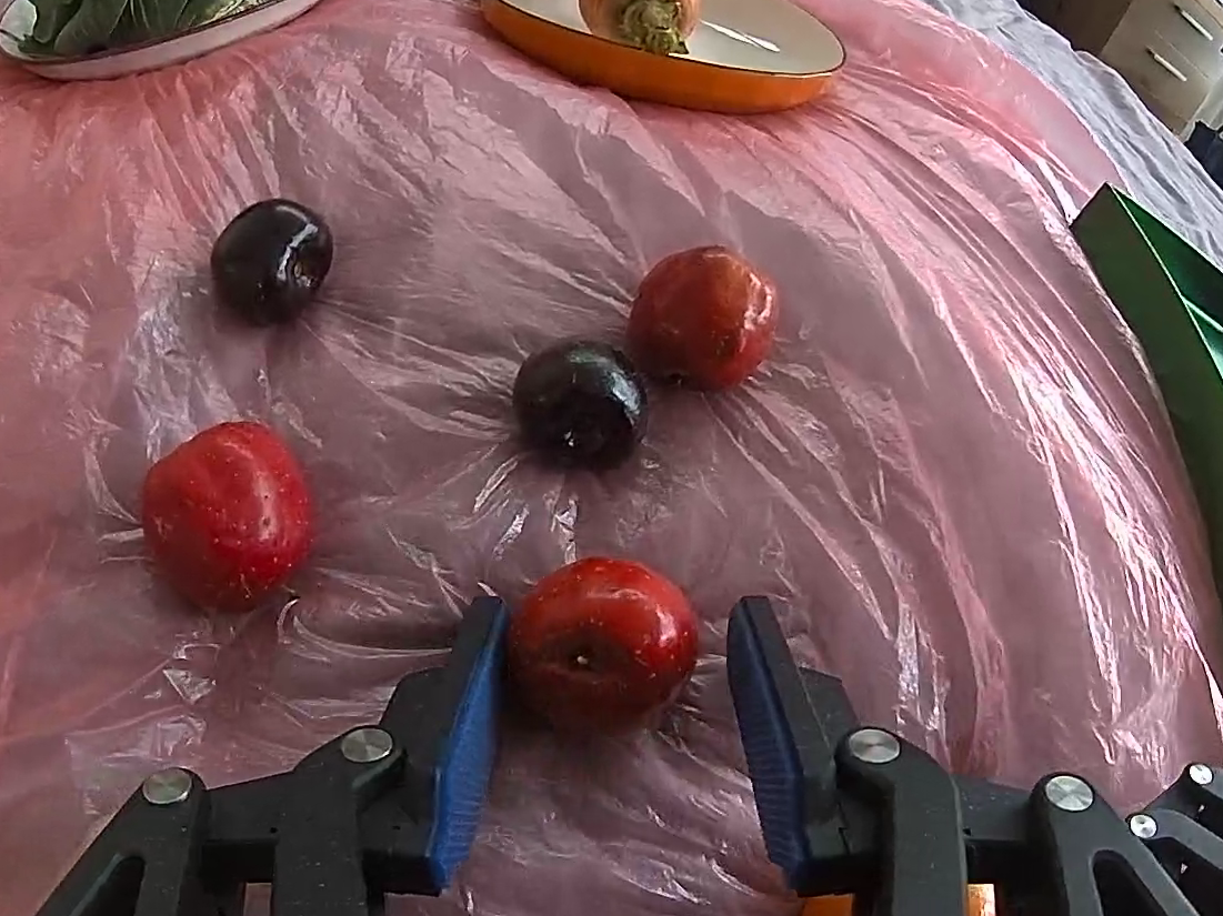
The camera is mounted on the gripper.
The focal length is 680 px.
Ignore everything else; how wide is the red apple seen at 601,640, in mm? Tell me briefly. 30 millimeters
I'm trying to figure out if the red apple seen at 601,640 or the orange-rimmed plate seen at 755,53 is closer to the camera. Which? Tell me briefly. The red apple is closest.
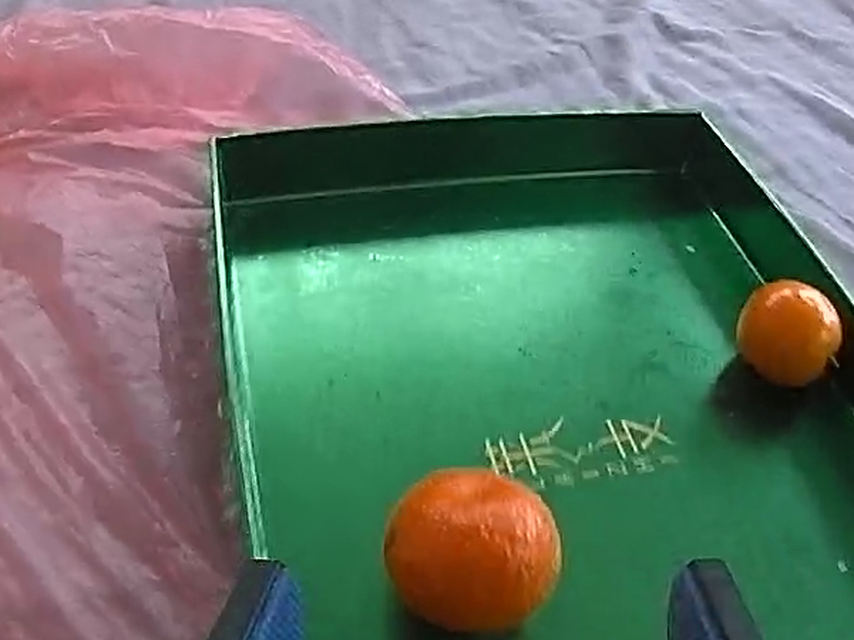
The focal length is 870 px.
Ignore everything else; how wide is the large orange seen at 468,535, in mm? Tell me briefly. 45 millimeters
